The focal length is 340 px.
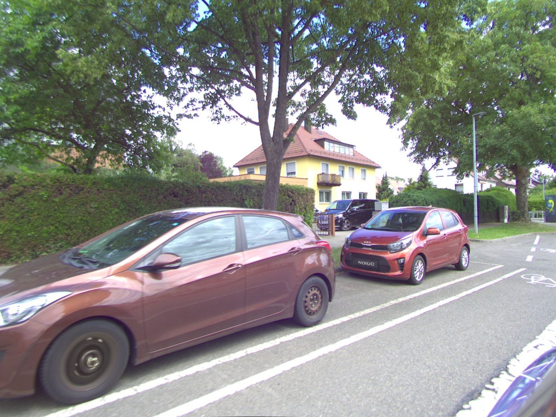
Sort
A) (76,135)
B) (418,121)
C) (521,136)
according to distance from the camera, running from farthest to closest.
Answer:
(418,121), (521,136), (76,135)

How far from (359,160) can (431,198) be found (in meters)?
21.0

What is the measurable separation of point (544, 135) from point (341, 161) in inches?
866

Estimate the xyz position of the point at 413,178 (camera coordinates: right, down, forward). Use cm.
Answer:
(1658, -361, 4376)

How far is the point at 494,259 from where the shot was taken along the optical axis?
33.6 feet

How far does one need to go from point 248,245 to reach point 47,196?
19.5 feet

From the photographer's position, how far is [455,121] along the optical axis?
23.7m

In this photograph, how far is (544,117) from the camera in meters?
18.5

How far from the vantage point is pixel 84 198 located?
26.8ft

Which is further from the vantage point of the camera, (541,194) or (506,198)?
(541,194)

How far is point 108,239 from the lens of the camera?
377 cm

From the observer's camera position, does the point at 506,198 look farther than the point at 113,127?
Yes

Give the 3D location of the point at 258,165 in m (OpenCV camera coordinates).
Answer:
(-2.30, -4.86, 39.95)

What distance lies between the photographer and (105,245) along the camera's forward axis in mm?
3982

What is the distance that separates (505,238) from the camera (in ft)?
53.1

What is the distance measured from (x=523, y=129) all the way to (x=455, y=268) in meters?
16.9

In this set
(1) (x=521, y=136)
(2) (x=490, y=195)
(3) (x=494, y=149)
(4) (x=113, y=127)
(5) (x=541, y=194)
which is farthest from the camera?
(5) (x=541, y=194)

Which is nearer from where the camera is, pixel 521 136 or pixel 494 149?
pixel 521 136

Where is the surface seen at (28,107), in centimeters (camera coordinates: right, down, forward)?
(-584, -228, 766)

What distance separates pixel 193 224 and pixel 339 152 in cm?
3908

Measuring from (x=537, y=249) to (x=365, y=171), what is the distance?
1273 inches

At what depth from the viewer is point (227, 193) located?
1117 cm

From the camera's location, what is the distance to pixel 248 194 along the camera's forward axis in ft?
38.6
